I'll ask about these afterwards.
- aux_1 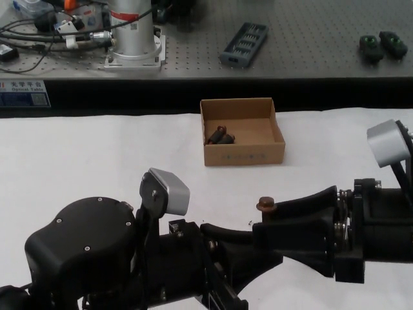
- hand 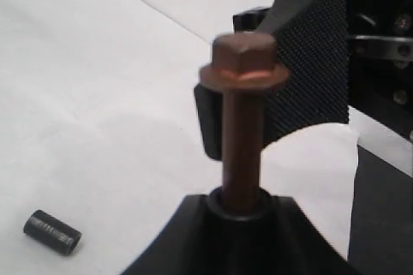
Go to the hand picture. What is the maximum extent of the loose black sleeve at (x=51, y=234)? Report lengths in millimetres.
35
